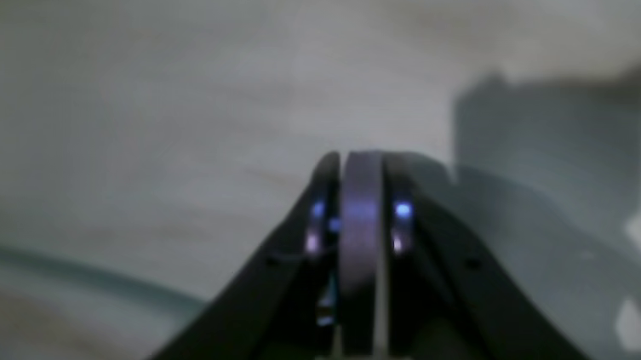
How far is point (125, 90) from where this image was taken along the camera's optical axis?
18.5cm

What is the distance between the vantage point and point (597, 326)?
0.455 feet

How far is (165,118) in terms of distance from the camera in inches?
7.17

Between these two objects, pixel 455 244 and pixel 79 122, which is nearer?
pixel 455 244

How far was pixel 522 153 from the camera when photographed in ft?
0.476

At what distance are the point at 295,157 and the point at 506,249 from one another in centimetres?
7.9

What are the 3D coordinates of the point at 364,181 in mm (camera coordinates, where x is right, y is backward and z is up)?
(9, -96, 0)

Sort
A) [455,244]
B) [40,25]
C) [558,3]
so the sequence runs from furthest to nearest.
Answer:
[40,25]
[558,3]
[455,244]

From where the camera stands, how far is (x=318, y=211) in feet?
0.306

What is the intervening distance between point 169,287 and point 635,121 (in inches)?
6.80

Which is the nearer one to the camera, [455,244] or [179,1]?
[455,244]

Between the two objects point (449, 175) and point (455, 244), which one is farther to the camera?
point (449, 175)

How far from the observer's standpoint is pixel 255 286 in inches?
2.99

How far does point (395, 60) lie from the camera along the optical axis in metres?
0.159

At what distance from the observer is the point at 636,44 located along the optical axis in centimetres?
13.2

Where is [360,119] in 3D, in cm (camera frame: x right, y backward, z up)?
(1.4, -16.4, 2.1)

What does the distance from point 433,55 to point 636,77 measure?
0.201 feet

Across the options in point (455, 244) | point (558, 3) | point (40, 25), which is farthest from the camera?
point (40, 25)

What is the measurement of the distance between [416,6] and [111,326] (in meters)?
0.167

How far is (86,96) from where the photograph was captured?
19.0 centimetres

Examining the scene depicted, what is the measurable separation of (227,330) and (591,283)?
4.84 inches

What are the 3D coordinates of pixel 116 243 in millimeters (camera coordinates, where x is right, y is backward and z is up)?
(-79, -191, -26)

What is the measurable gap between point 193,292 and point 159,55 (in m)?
0.088
